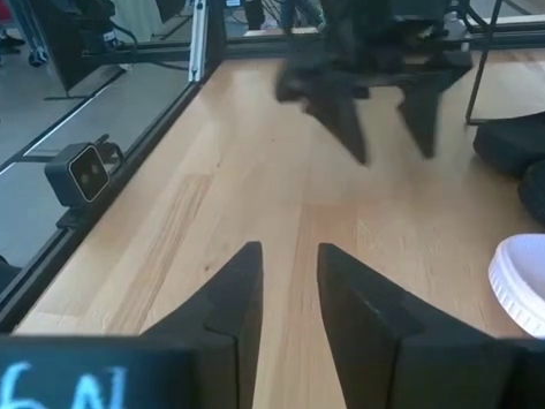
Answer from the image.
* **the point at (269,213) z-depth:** 33.5 centimetres
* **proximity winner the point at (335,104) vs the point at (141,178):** The point at (335,104)
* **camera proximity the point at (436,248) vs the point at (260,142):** The point at (436,248)
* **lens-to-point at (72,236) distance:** 32.5 centimetres
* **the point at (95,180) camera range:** 35.3 centimetres
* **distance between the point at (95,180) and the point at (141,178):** 5.7 centimetres
